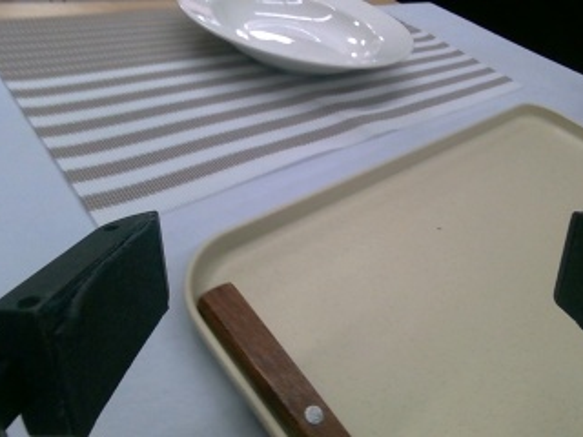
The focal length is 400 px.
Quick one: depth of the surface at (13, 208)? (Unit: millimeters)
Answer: 192 millimeters
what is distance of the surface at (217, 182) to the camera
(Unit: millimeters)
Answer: 226 millimeters
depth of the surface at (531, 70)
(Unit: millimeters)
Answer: 475 millimeters
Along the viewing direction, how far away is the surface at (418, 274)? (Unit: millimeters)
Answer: 199 millimeters
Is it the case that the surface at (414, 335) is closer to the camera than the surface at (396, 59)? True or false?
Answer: true
